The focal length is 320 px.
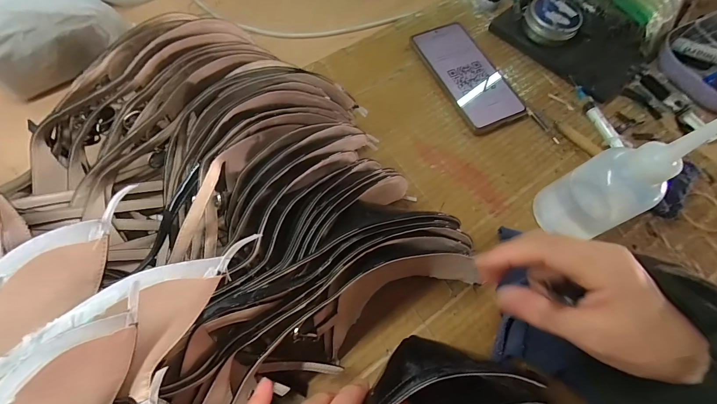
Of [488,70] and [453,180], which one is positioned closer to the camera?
[453,180]

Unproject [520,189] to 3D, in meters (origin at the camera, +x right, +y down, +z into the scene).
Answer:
(0.175, -0.013, 0.351)

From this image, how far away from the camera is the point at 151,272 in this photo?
0.16 meters

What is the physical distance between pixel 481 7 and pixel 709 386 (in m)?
0.48

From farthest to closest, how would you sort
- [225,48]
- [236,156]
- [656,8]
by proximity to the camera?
[656,8]
[225,48]
[236,156]

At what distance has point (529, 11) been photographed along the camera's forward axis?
1.376ft

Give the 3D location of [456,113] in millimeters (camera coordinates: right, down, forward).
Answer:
(118, -106, 390)

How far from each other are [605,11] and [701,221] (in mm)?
277

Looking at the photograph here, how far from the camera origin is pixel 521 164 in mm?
366

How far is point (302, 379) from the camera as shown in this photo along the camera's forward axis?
271 millimetres

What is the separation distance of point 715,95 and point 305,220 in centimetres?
50.8

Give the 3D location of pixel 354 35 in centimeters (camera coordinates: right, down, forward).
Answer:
(-0.6, -22.5, 43.7)

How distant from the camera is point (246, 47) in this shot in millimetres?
331

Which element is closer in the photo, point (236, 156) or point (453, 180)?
point (236, 156)

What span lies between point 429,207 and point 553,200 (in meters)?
0.12

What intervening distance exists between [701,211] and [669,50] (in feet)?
0.73

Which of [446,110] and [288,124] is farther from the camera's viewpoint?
[446,110]

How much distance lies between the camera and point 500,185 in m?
0.35

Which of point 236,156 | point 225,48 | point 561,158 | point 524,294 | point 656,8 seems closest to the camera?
point 524,294

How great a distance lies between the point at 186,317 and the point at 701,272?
0.47 m

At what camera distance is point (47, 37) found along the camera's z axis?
1.133 ft

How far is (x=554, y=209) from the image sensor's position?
1.049 ft

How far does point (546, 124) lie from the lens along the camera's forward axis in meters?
0.39
